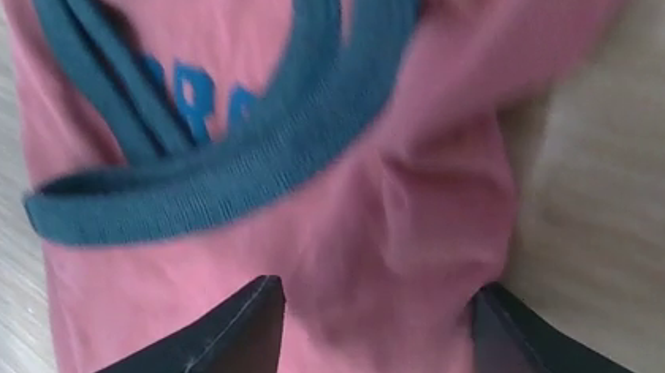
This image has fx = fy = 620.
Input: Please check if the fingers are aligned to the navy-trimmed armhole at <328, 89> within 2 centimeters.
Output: No.
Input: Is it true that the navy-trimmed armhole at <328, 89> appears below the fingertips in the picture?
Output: No.
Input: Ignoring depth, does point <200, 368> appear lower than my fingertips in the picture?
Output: Yes.
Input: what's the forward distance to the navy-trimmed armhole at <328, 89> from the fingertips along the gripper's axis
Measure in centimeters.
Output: In the pointing direction, the distance still to close between the jaws and the navy-trimmed armhole at <328, 89> is 3.0 centimeters.
